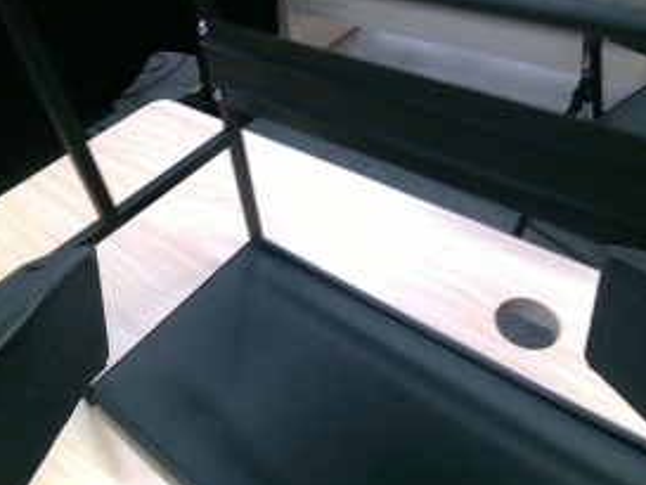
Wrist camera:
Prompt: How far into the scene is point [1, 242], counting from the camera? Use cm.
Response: 50.5 centimetres

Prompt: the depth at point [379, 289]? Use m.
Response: 0.431 metres

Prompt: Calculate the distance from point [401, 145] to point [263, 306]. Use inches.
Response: 8.7 inches

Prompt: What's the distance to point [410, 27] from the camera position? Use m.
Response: 1.757 metres

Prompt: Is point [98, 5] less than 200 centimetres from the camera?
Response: yep

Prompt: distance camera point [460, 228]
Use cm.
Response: 47.5 centimetres

